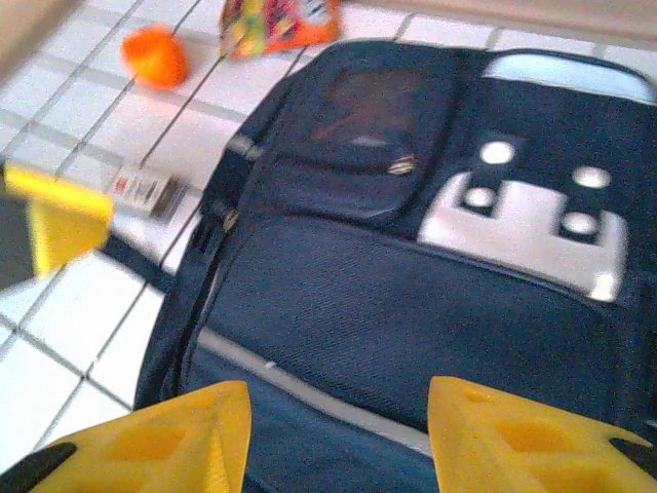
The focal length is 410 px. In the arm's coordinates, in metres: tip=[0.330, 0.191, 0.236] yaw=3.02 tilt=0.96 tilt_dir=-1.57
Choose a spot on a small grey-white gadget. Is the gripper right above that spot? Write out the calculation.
Small grey-white gadget: pixel (144, 190)
Spot straight below the gripper: (380, 434)
Offset right in the image ≈ -0.234 m
Offset up in the image ≈ 0.239 m
Image right, in the arm's axes = (cos(yaw), sin(yaw)) = (cos(3.02), sin(3.02)) = (-0.993, 0.121)
Image up, in the arm's axes = (-sin(yaw), cos(yaw)) = (-0.121, -0.993)
Move = offset right * image right + offset up * image up = -0.234 * (-0.993, 0.121) + 0.239 * (-0.121, -0.993) = (0.203, -0.266) m
Target = tip + move = (0.330, 0.191) + (0.203, -0.266) = (0.533, -0.075) m
Distance to move = sqrt(0.203^2 + (-0.266)^2) = 0.335 m
Lined up (within 0.02 m)? 0.335 >= 0.02, so no
